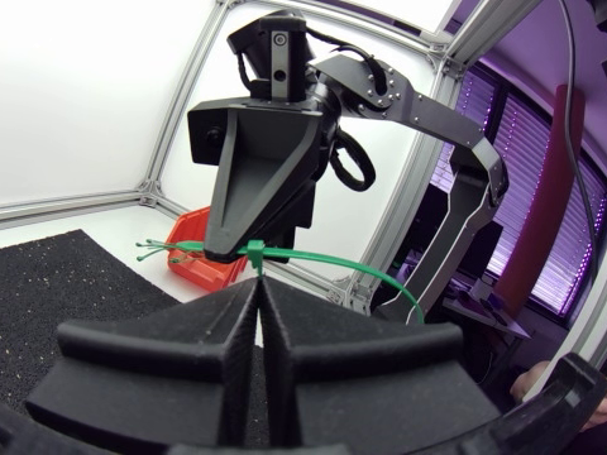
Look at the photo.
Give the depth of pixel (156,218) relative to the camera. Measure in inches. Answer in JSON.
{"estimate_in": 26.9}
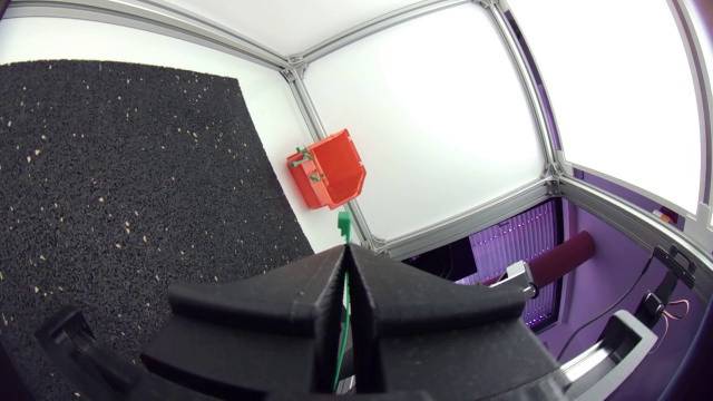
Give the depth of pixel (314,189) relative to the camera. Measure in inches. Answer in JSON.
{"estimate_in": 20.7}
